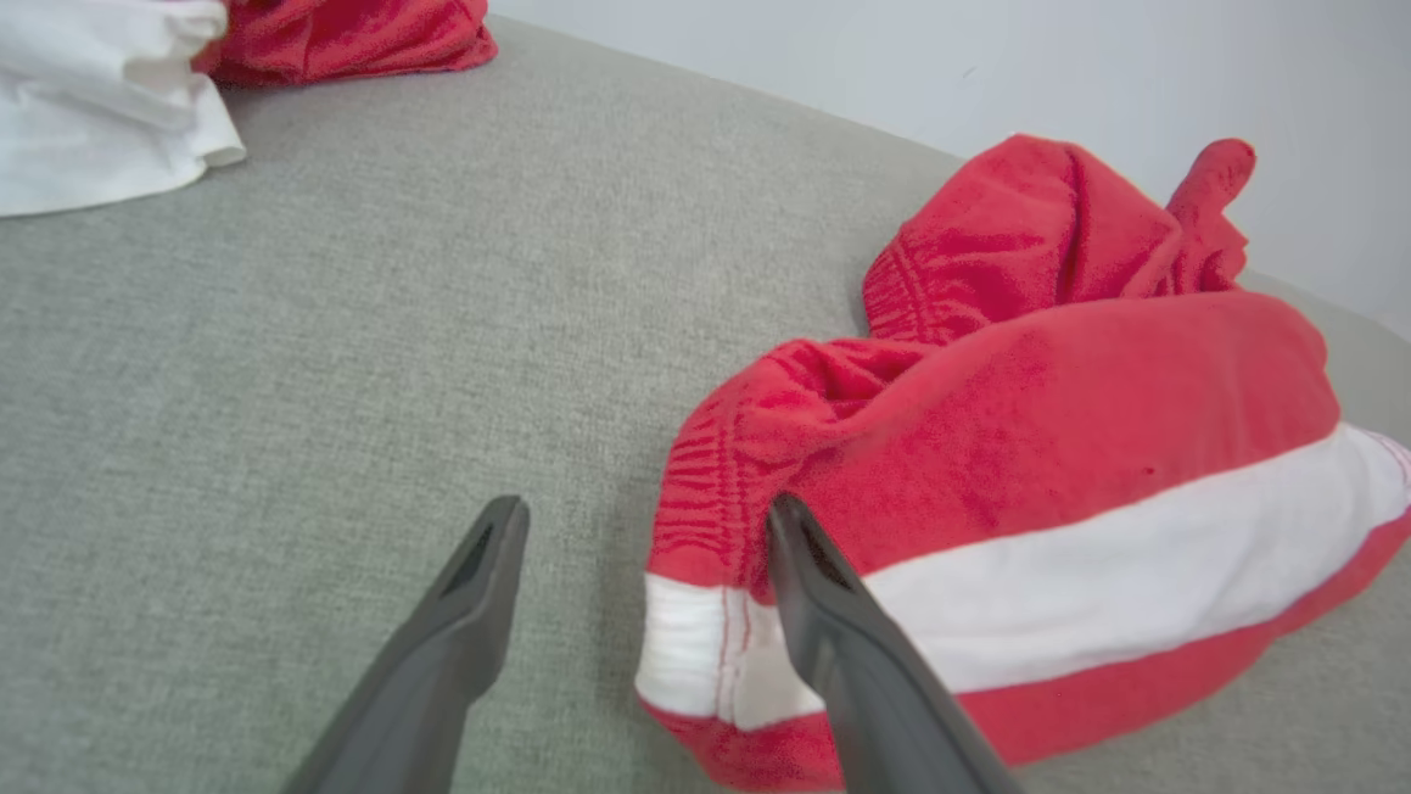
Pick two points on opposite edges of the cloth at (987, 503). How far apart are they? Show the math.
Physical span: about 12.7 cm
Edge pixels: (867, 274), (1110, 736)
Span in pixels = sqrt((1110 - 867)^2 + (736 - 274)^2) = 522 px
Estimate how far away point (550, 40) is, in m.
0.30
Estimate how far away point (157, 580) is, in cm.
10.1
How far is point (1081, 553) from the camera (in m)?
0.11
